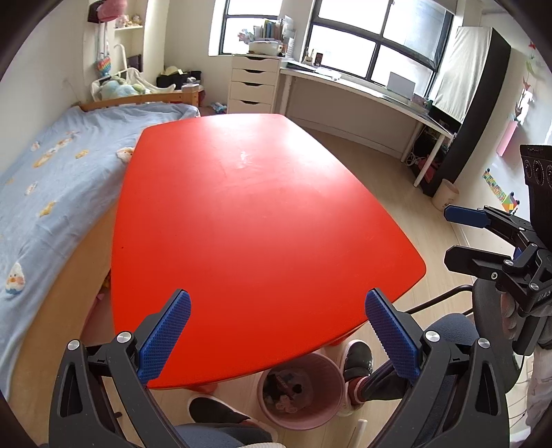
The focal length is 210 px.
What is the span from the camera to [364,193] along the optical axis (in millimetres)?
452

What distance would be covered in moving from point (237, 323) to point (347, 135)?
2139 millimetres

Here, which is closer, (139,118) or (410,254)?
(410,254)

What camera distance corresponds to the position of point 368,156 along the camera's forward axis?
1768mm

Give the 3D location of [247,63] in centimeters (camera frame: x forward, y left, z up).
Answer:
(109.5, 20.9, 115.7)

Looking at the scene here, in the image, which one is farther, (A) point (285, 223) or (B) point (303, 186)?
(B) point (303, 186)

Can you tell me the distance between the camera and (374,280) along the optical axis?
0.301m

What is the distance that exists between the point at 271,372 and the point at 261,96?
1577 mm

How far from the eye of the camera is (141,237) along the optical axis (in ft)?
0.929

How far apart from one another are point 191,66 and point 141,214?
2.160 meters

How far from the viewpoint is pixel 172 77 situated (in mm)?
1392

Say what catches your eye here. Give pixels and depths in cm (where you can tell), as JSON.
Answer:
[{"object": "pink waste bin", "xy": [300, 393], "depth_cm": 52.1}, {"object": "blue cover", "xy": [44, 193]}, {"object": "long desk", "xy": [362, 90], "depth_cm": 113.6}, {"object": "red table", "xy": [255, 234], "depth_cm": 32.5}, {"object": "chair", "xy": [483, 303]}]

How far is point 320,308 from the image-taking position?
26.0 cm

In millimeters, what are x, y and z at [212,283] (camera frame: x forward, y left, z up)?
(260, 86, -65)

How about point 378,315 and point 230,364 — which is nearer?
point 378,315

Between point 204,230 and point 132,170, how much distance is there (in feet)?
0.890

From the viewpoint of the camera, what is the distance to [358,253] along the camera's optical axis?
1.093 ft

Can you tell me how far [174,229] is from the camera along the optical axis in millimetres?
306
